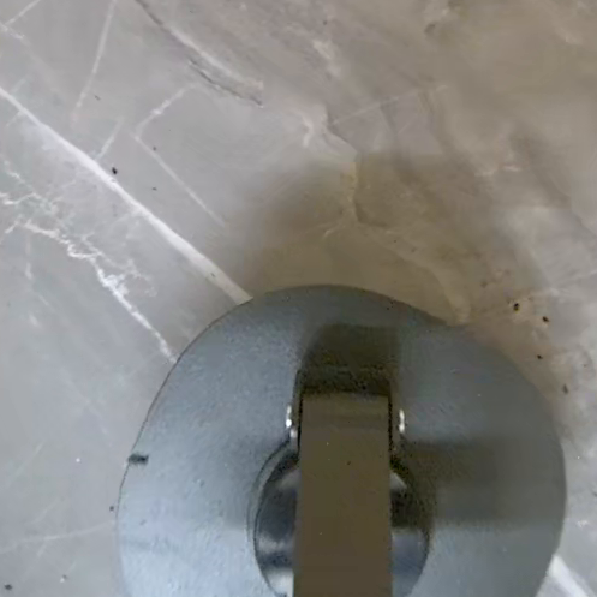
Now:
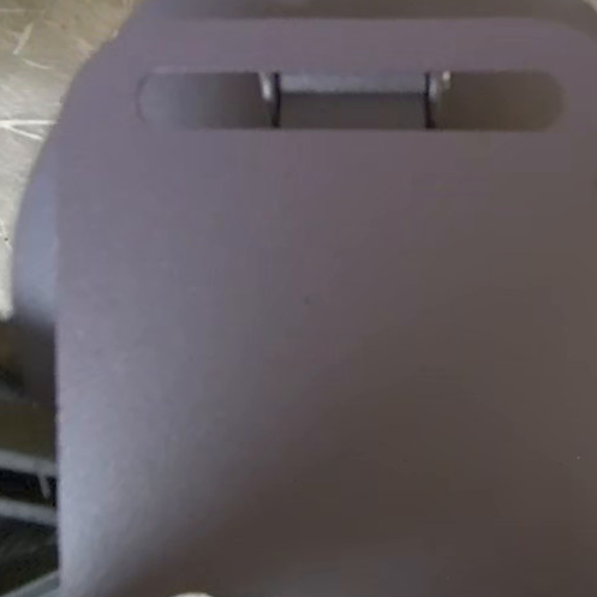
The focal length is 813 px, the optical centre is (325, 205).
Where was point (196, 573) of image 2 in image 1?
moved
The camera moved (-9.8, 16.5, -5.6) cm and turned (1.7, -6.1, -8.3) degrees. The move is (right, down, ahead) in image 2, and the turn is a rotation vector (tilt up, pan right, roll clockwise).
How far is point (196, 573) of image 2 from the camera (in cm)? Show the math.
Match in image 1: it moved, so can't triangulate
Depth ≈ 7.4 cm
